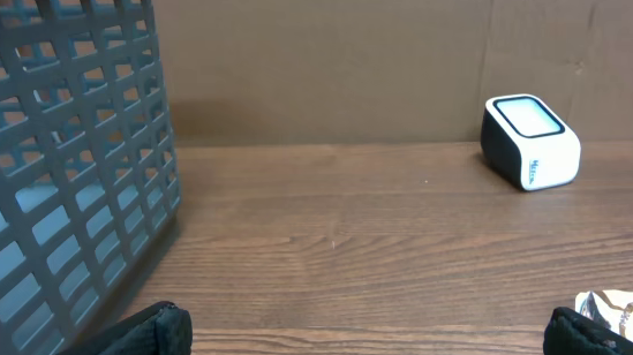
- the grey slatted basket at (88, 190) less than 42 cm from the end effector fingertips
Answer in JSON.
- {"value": true}
